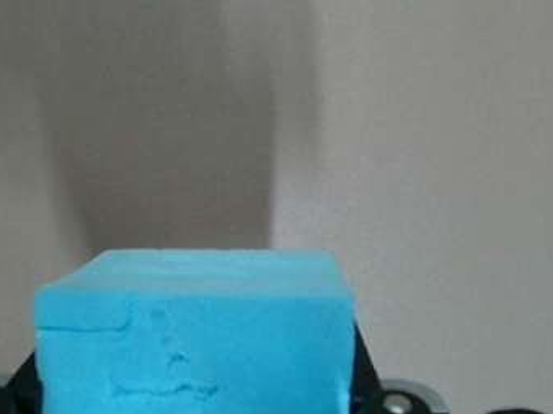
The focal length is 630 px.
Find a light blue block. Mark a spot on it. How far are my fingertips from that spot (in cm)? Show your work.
Where the fingertips would meet: pixel (208, 363), depth ≈ 16.4 cm
Light blue block: pixel (194, 369), depth ≈ 11.6 cm
Ahead = object depth − fingertip depth = 11.6 − 16.4 = -4.8 cm
Right of the fingertips ≈ 0.1 cm
Down from the fingertips ≈ -1.7 cm
Distance = √(ahead² + right² + down²) = √((-4.8)² + 0.1² + (-1.7)²) = 5.1 cm
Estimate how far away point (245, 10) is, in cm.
21.7
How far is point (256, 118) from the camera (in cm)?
22.2
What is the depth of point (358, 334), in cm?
14.5
